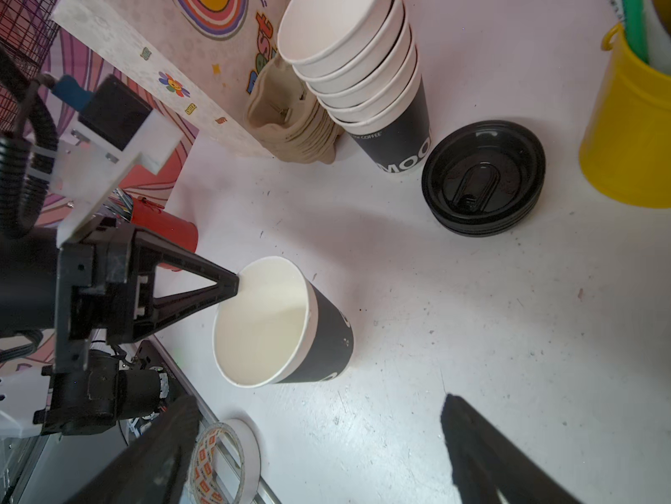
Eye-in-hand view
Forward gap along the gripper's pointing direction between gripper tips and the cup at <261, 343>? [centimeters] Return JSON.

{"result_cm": 12.2}

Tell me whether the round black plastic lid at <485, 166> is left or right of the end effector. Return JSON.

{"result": "right"}

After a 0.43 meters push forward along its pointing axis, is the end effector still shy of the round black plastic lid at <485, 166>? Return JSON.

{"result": false}

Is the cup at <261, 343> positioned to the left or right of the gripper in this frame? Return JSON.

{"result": "left"}

